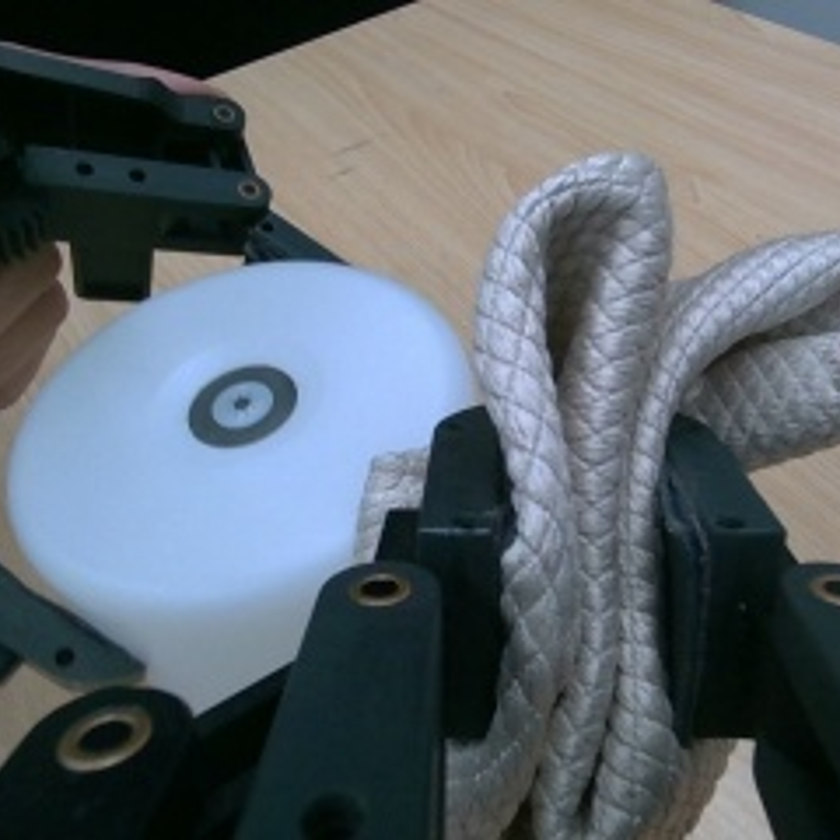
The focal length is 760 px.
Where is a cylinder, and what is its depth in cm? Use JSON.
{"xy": [194, 474], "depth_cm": 12.5}
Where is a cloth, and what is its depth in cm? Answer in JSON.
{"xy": [600, 351], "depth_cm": 8.6}
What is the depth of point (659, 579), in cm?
8.4
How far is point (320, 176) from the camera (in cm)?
41.1
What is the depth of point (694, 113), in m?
0.43
